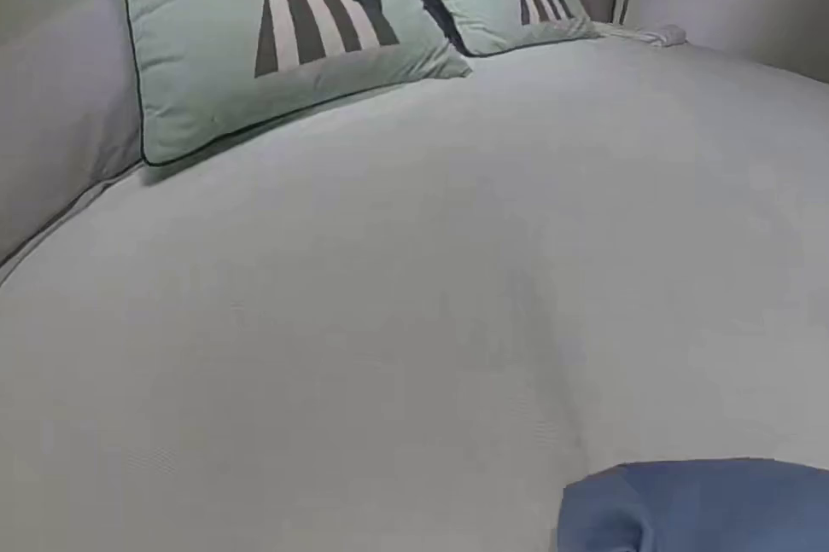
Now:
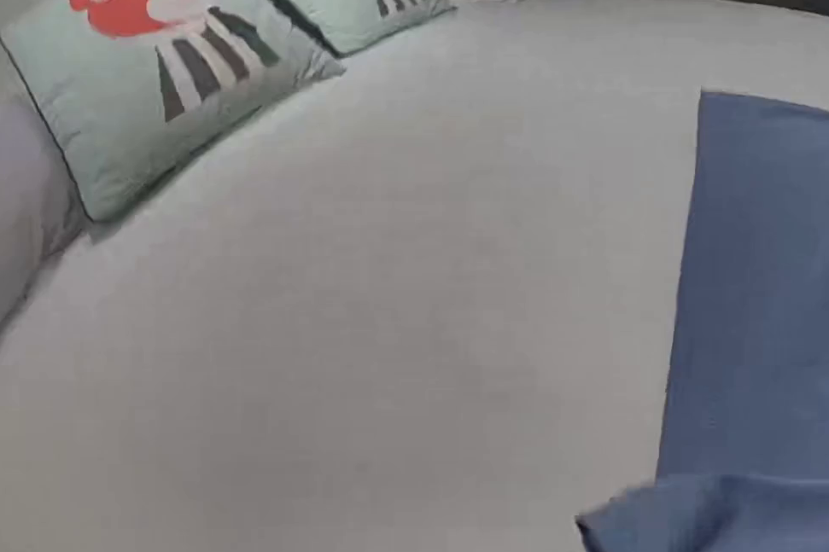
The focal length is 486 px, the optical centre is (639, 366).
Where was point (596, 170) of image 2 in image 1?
[738, 320]
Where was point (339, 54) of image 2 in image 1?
[467, 52]
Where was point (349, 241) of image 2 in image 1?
[403, 331]
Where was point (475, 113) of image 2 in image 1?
[599, 180]
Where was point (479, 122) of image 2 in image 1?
[603, 194]
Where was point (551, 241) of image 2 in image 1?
[668, 431]
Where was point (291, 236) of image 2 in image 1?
[336, 289]
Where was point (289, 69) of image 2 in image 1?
[407, 55]
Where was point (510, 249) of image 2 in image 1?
[610, 428]
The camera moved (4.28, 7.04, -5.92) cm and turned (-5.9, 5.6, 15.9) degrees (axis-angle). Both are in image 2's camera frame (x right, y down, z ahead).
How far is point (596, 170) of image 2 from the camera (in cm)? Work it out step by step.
Same point in image 1: (738, 320)
Lens distortion: too large to triangulate
Depth ≈ 30.0 cm
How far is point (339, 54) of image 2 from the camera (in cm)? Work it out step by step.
Same point in image 1: (467, 52)
Lens distortion: too large to triangulate
Depth ≈ 61.2 cm
